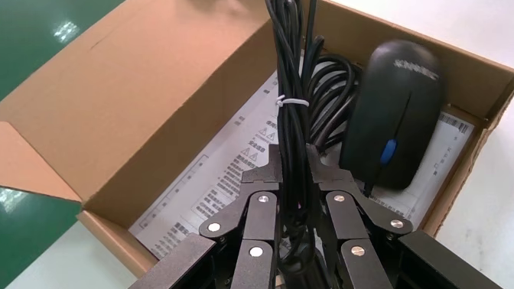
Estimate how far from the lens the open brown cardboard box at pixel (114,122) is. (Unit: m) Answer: Maybe 0.259 metres.
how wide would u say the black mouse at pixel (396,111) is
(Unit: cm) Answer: Close to 5.4 centimetres.
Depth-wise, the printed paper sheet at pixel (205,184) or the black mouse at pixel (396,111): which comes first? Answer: The black mouse.
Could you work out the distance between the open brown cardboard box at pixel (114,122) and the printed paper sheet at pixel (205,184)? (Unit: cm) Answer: They're about 8.6 centimetres apart.
